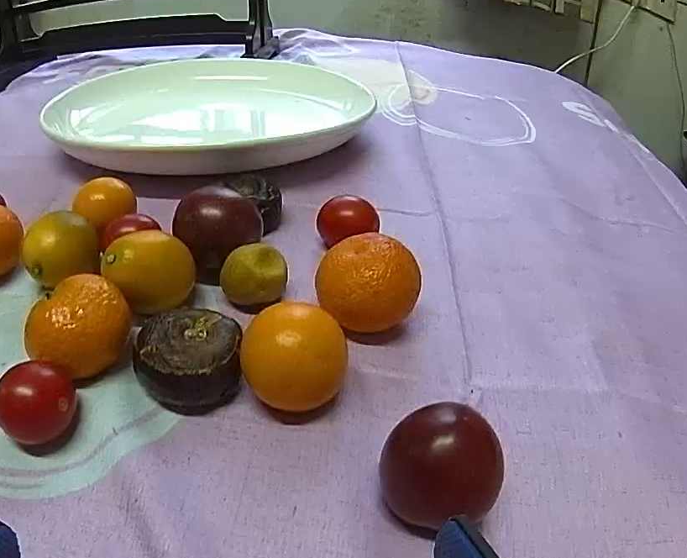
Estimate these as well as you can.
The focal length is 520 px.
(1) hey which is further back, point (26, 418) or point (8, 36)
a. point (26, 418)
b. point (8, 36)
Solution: b
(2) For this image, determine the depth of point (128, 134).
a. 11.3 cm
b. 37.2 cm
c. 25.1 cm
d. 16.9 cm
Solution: b
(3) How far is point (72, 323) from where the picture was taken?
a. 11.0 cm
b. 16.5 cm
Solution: b
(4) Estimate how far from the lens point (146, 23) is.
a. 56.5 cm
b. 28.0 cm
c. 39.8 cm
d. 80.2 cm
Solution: a
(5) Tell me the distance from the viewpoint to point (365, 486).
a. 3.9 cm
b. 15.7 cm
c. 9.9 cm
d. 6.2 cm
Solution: b
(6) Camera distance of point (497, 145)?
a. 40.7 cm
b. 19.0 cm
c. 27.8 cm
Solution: a
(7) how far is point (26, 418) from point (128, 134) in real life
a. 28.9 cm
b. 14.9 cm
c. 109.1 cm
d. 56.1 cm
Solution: a
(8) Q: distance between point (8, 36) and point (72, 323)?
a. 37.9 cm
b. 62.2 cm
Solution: b
